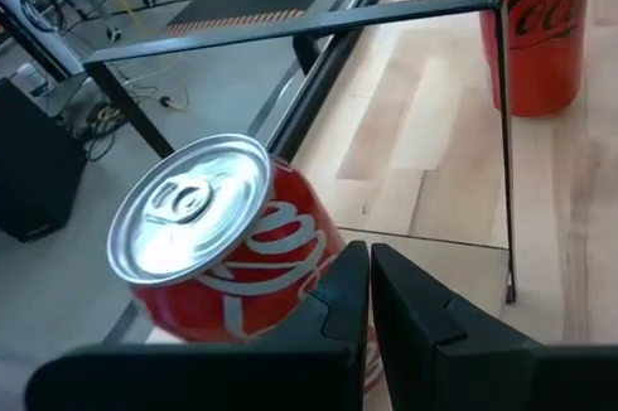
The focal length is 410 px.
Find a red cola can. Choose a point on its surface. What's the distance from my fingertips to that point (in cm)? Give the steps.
Where the fingertips would meet: at (369, 259), depth ≈ 11.0 cm
Red cola can: at (225, 242), depth ≈ 10.5 cm
Forward = object depth - fingertip depth = 10.5 - 11.0 = -0.5 cm
Right of the fingertips ≈ -3.7 cm
Down from the fingertips ≈ -0.5 cm
Straight-line distance = √(forward² + right² + down²) = √((-0.5)² + (-3.7)² + (-0.5)²) = 3.8 cm
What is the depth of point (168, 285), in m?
0.104
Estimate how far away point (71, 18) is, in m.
3.565
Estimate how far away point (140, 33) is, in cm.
332.1
